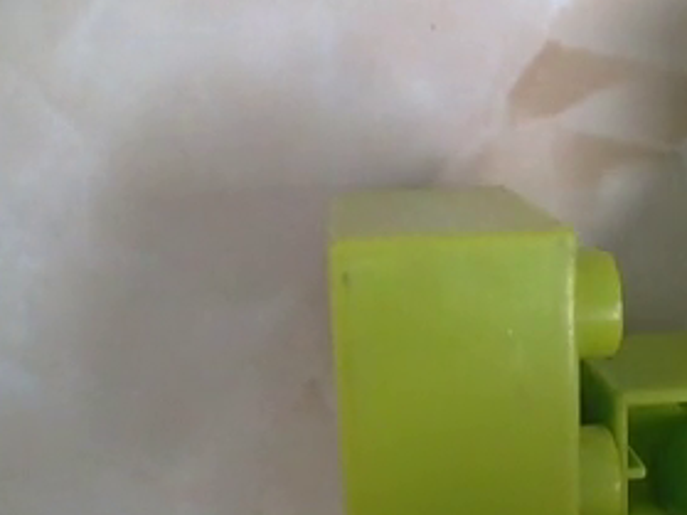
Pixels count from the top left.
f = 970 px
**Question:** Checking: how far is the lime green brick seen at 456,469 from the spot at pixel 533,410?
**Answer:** 0.3 in

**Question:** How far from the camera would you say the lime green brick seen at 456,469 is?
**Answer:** 3.0 in

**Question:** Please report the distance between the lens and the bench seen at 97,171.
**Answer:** 4.7 in

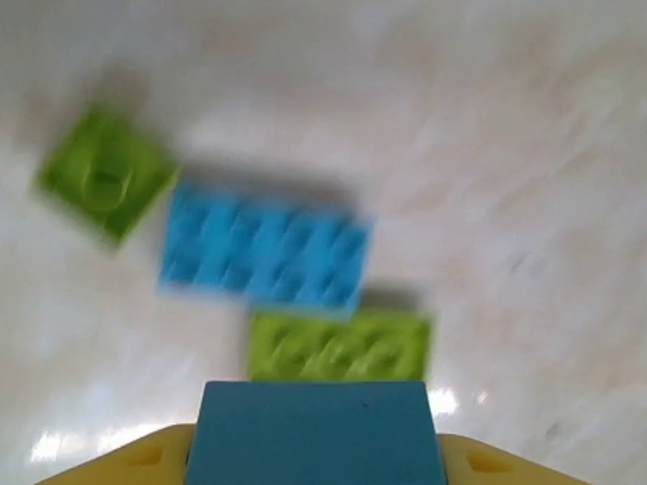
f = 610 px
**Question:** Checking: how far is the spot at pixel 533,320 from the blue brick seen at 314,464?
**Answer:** 7.0 in

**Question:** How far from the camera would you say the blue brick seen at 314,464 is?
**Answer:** 3.0 in

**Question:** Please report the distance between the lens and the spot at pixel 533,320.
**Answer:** 9.2 in

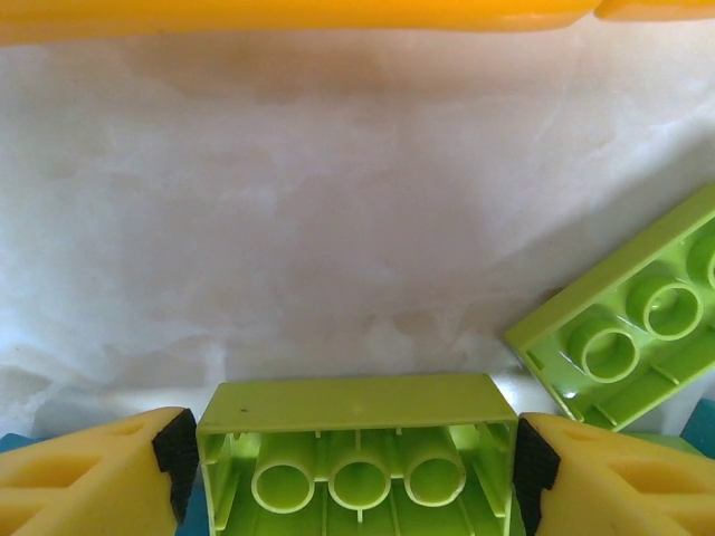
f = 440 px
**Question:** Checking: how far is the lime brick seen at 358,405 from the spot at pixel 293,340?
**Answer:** 0.9 in

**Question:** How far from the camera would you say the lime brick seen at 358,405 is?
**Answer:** 3.6 in

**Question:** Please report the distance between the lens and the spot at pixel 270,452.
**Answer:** 3.5 in

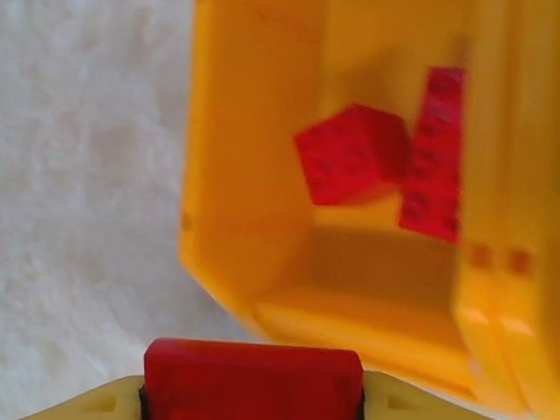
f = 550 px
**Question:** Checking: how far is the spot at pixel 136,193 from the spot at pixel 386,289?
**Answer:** 7.5 in

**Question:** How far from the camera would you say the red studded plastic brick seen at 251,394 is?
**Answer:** 3.0 in

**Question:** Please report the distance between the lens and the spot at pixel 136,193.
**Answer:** 14.2 in

